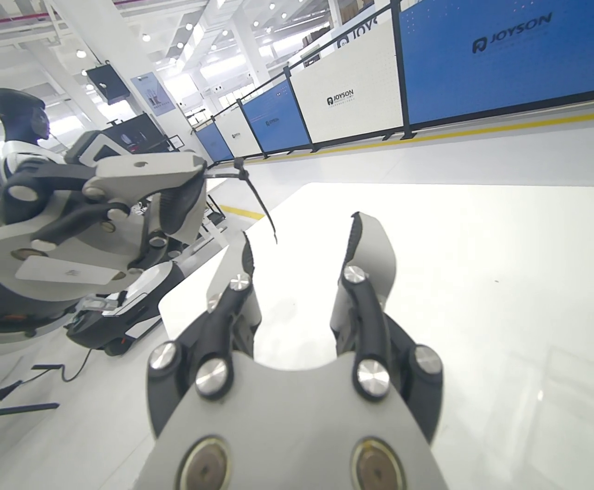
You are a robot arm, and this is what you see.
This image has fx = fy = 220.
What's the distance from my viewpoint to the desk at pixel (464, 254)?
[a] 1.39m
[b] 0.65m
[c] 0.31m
c

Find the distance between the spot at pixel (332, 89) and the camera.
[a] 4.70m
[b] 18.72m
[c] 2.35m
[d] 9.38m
c

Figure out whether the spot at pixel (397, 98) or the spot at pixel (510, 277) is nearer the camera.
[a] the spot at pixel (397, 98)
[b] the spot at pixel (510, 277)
b

